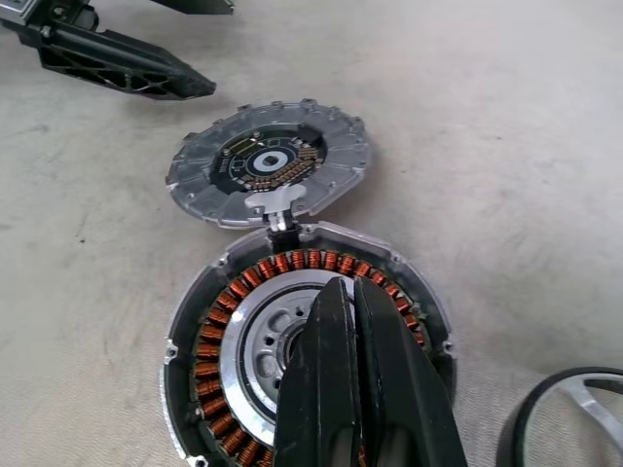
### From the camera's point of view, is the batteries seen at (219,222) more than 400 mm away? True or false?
no batteries visible

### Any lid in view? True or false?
true

